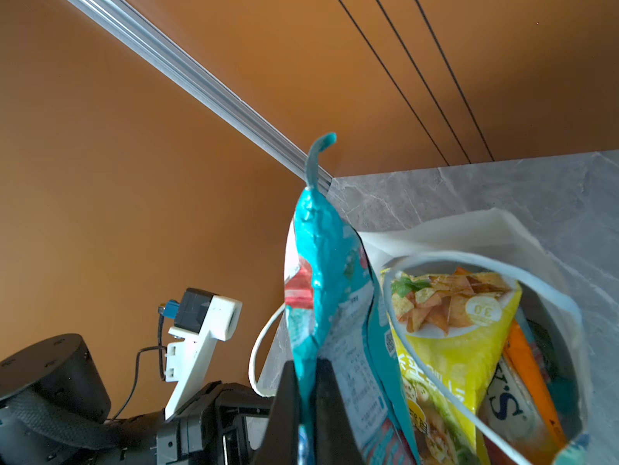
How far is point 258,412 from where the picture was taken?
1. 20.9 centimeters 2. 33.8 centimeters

1

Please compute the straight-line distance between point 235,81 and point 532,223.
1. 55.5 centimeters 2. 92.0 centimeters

1

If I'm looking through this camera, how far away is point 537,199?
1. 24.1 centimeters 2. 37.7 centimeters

2

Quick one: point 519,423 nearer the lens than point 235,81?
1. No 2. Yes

2

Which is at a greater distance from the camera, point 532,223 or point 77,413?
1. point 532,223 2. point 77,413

1

